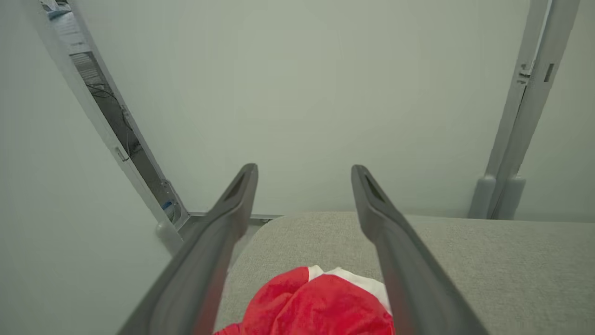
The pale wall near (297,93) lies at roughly 53.2 cm from the camera.
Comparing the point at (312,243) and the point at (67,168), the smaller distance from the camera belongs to the point at (312,243).
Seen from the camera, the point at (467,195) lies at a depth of 56.9 cm.
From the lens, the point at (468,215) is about 59.7 cm away.
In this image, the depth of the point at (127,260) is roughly 49.1 cm.
